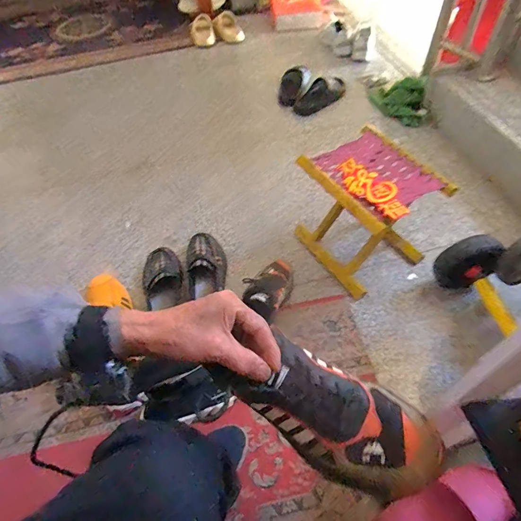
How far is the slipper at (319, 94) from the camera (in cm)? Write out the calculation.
Edge pixels: (293, 111), (343, 81)
Real span parallel to the image plane ≈ 22.1 cm
Span in pixels = √((343 - 293)² + (111 - 81)²) = 58 px
Focal length ≈ 370 px
Distance = focal length · real span / span in pixels = 370 · 22.1 / 58 = 141.0 cm
